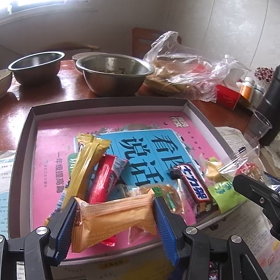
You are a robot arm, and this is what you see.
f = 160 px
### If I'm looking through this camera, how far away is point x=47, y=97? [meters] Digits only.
0.309

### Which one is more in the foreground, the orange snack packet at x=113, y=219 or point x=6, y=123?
orange snack packet at x=113, y=219

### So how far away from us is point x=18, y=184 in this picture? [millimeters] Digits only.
127

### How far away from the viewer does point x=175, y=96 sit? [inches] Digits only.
15.9

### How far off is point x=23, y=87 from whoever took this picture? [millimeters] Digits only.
335

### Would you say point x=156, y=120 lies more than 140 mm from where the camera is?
Yes

